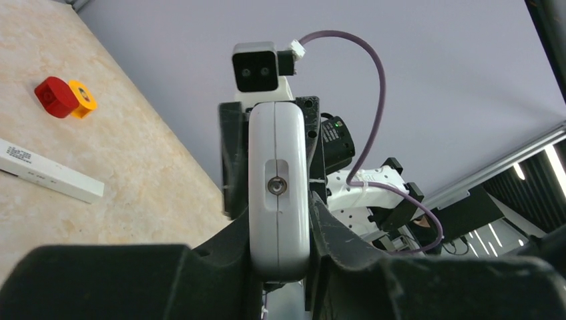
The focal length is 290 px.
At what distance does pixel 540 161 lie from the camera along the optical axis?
2.11 m

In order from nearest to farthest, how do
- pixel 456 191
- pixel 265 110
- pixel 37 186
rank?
pixel 265 110 < pixel 37 186 < pixel 456 191

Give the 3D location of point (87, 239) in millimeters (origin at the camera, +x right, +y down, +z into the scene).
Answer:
(-288, 114, 411)

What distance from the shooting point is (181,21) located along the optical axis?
30.04 inches

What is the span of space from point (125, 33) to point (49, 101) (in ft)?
1.31

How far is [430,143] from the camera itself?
0.85 metres

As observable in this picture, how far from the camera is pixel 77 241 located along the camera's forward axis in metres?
0.40

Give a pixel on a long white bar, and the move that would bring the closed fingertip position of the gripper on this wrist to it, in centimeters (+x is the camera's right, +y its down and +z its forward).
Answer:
(50, 179), offset (-32.6, 0.7, 24.2)

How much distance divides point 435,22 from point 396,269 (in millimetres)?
876

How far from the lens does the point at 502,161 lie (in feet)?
2.79

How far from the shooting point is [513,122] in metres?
0.82

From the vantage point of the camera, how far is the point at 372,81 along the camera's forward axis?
79.5 cm

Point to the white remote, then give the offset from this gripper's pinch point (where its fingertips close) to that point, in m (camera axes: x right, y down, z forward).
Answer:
[277, 153], offset (-0.003, -0.021, -0.058)

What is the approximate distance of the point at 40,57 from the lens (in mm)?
523

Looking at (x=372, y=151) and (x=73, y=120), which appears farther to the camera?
(x=372, y=151)

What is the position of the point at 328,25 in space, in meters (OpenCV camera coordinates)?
(0.108, -0.353, 0.754)

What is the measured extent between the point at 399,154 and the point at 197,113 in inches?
23.91

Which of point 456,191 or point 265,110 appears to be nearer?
point 265,110

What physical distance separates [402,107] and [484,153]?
29.3 cm
